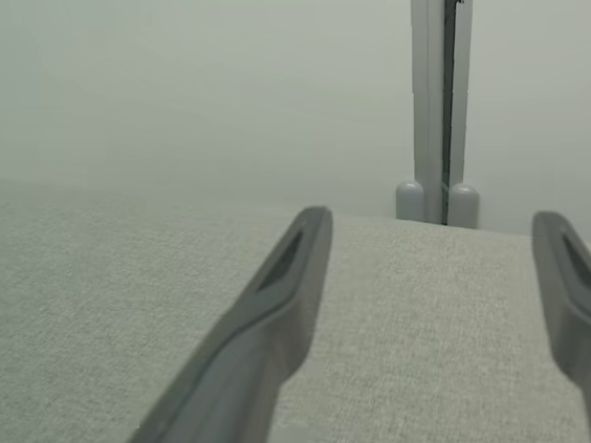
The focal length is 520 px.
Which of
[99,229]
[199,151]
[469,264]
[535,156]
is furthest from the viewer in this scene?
[199,151]

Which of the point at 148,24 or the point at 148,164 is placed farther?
the point at 148,164

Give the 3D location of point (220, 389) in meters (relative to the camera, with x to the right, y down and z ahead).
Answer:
(-0.009, 0.022, 0.072)

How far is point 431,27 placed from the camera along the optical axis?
0.544m

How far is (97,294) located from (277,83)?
40.0 cm

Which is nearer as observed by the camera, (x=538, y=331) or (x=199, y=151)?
(x=538, y=331)

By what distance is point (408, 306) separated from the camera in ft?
0.938

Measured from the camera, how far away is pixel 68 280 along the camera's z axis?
354mm

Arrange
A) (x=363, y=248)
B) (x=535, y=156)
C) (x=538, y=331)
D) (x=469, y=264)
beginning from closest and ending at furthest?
(x=538, y=331) → (x=469, y=264) → (x=363, y=248) → (x=535, y=156)

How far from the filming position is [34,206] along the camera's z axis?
0.465 meters

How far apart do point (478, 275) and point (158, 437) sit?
0.268 metres

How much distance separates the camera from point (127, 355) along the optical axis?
285mm

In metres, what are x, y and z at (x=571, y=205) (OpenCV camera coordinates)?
(0.334, -0.018, 0.576)

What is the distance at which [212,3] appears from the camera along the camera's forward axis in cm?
64.2

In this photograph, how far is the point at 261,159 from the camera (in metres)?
0.738

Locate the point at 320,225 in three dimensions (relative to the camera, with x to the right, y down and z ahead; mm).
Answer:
(5, 1, 101)

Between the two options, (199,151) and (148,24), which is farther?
(199,151)

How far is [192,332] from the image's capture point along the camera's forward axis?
11.49 inches

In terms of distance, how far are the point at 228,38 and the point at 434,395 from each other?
542mm

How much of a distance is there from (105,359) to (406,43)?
43.9 cm

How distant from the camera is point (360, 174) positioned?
681 millimetres

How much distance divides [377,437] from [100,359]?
145 mm

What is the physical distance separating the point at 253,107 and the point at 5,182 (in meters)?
0.285
